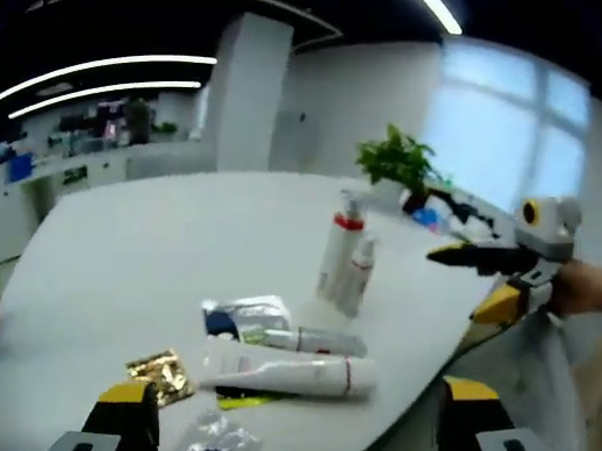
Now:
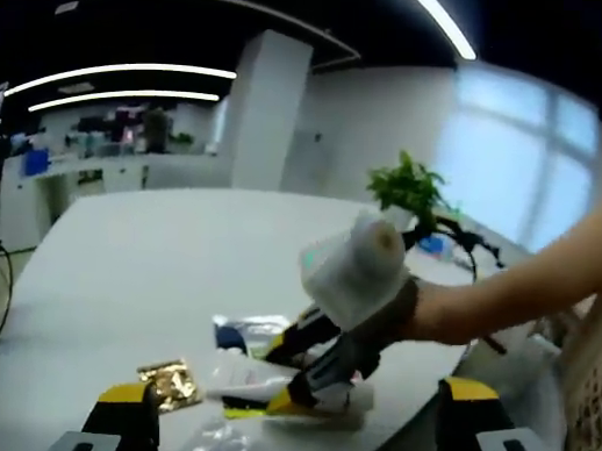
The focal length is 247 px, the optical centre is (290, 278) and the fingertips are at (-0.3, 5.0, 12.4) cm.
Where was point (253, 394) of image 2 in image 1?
[248, 382]
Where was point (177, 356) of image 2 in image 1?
[166, 347]
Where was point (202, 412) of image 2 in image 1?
[196, 404]
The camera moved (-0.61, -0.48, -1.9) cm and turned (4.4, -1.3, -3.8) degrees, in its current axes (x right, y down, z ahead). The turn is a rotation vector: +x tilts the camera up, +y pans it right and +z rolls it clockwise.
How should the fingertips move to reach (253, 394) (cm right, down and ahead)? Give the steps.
Same point in image 1: (248, 382)
Lens distortion: small
With the camera's turn undone = (248, 382) rotated by (-4.4, 1.3, 3.8) degrees = (245, 402)
Shift in x = 245 − 253 = -8 px, too small to triangulate
Depth by eye ≈ 23.6 cm
Right of the camera ≈ -3.8 cm
Down from the camera ≈ 12.2 cm
Offset = (right, down, depth) − fingertips = (-3.8, 12.2, 23.6) − (-0.3, 5.0, 12.4) = (-3.5, 7.2, 11.2) cm
If I closed now, would that point be between the fingertips? no
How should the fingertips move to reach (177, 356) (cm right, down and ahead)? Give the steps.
Same point in image 1: (166, 347)
Lens distortion: too large to triangulate
Depth by eye ≈ 27.2 cm
Right of the camera ≈ -14.0 cm
Down from the camera ≈ 9.7 cm
Offset = (right, down, depth) − fingertips = (-14.0, 9.7, 27.2) − (-0.3, 5.0, 12.4) = (-13.7, 4.7, 14.8) cm
If I closed now, would that point be between the fingertips? no
